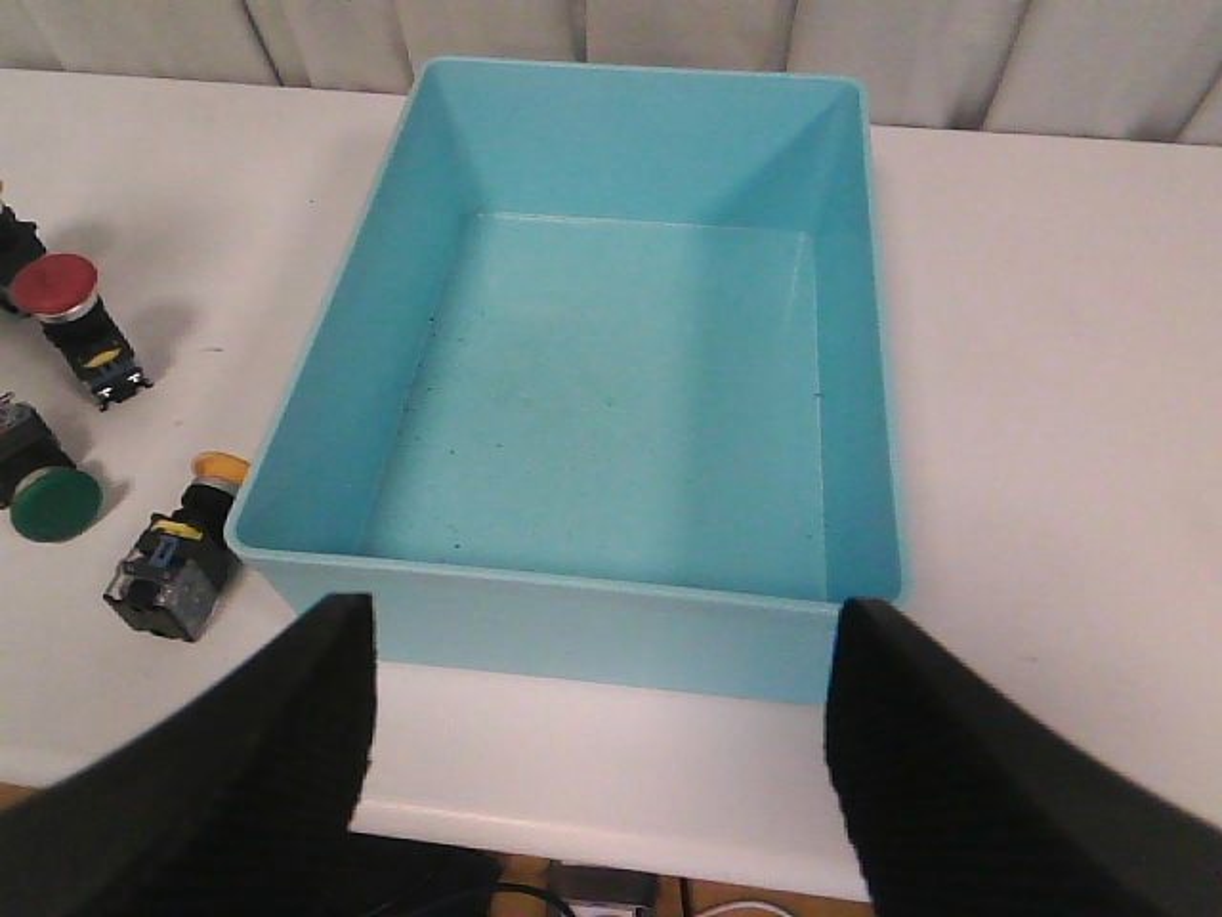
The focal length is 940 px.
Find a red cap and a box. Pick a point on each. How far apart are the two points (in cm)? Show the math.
Red cap: at (52, 285), depth ≈ 45.2 cm
Box: at (579, 428), depth ≈ 48.3 cm
Difference across the image ≈ 25.9 cm
Depth difference = 48.3 - 45.2 = 3.1 cm
Distance = sqrt(difference across the image^2 + depth difference^2) = sqrt(25.9^2 + 3.1^2) = 26.1 cm
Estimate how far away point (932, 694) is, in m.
0.089
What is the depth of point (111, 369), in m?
0.487
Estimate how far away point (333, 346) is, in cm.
40.1
